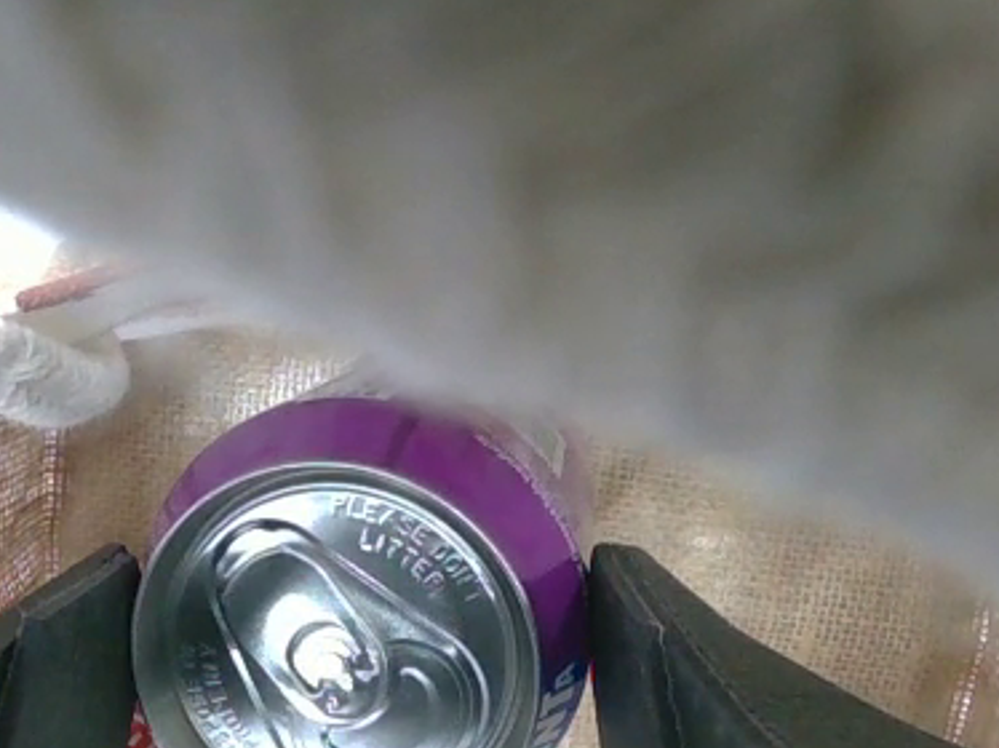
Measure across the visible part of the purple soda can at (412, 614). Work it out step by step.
True size ≈ 5.6 cm
Edge pixels: (137, 614), (586, 614)
Size in pixels = 586 − 137 = 449 px
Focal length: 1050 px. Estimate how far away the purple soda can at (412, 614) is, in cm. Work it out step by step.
Depth = focal length × true size ÷ size in pixels = 1050 × 5.6 ÷ 449 = 13.1 cm
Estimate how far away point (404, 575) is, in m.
0.12
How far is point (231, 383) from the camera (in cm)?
24.7
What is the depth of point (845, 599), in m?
0.24
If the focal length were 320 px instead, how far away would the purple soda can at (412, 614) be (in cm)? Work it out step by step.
Depth = focal length × true size ÷ size in pixels = 320 × 5.6 ÷ 449 = 4.0 cm
